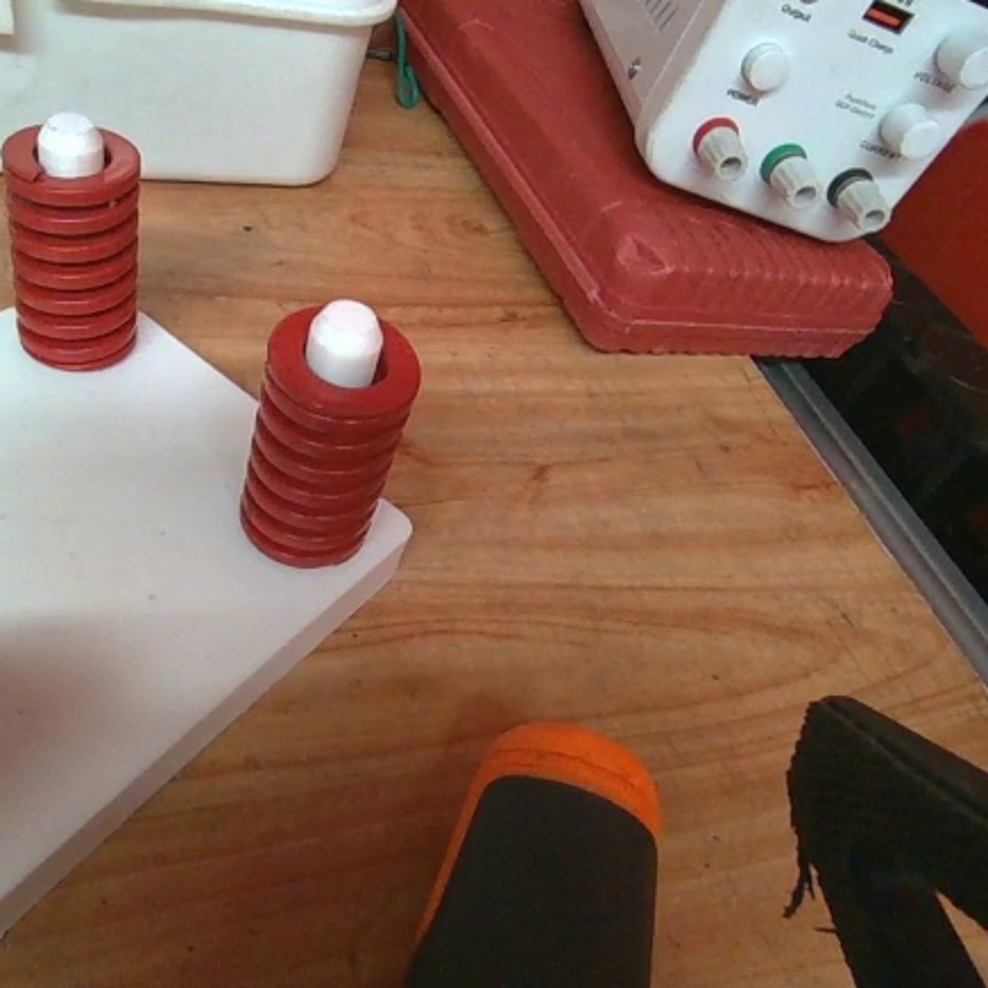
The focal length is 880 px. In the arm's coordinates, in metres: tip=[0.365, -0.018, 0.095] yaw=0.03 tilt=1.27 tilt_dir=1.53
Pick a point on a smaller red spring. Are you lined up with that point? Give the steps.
Smaller red spring: pixel (71, 227)
Where the gripper would land, going straight down: (279, 962)
Gap right in the picture: about -0.063 m
Gap up in the picture: about 0.122 m
Picture right, in the arm's axes = (cos(yaw), sin(yaw)) = (cos(0.03), sin(0.03)) = (1.000, 0.030)
Picture up, in the arm's axes = (-sin(yaw), cos(yaw)) = (-0.030, 1.000)
Move = gap right * picture right + gap up * picture up = -0.063 * (1.000, 0.030) + 0.122 * (-0.030, 1.000) = (-0.067, 0.120) m
Target = tip + move = (0.365, -0.018) + (-0.067, 0.120) = (0.298, 0.102) m
Distance to move = sqrt((-0.067)^2 + 0.120^2) = 0.137 m
Lined up (within 0.02 m)? 0.137 >= 0.02, so no
